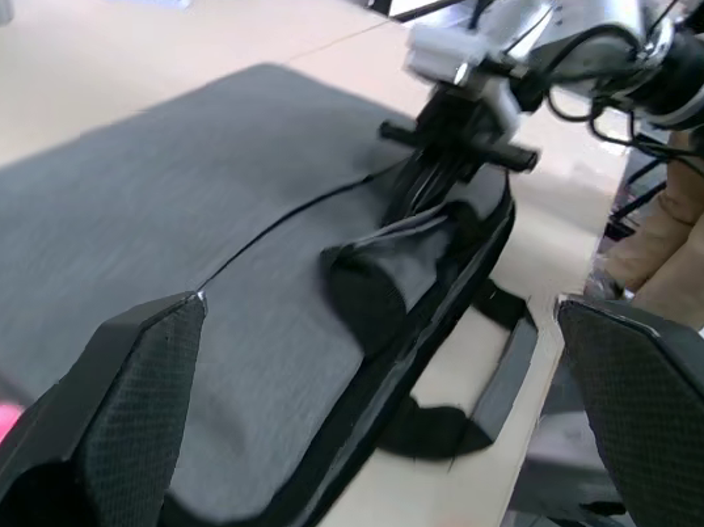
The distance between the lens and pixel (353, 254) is 289 millimeters.
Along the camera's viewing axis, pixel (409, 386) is 277 millimeters out.
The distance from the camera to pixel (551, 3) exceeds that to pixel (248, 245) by 58 millimeters.
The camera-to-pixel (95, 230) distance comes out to 280 millimeters.
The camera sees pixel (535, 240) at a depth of 405 millimeters.
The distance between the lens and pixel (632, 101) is 380 millimeters.
